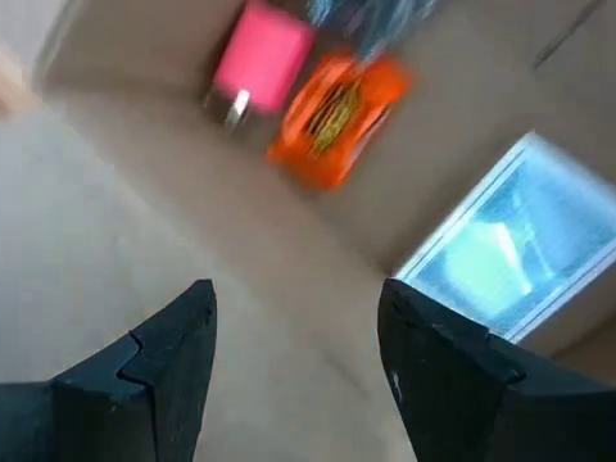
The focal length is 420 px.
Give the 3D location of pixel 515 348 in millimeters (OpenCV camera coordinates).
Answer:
(35, 20, 74)

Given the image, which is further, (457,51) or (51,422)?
(457,51)

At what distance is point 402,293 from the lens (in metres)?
0.10

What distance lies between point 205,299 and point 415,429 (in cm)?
5.0

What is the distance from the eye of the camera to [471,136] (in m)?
0.22

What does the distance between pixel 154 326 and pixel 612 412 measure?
0.212 ft

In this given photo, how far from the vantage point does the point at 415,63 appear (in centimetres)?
21.7

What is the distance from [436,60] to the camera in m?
0.21

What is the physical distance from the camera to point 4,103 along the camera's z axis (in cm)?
26.0

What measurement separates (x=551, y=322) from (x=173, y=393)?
22.9 centimetres

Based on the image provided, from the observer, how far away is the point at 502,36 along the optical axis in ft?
0.68

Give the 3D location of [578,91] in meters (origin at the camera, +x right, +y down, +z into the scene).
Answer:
(0.126, -0.065, 0.208)

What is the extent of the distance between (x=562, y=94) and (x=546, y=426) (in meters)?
0.20

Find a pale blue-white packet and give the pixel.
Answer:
[519,238]

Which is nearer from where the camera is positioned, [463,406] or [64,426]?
[64,426]

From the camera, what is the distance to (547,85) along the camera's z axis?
209 millimetres

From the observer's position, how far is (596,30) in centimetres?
20.0

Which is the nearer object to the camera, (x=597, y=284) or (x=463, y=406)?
(x=463, y=406)

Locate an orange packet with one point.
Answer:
(339, 109)
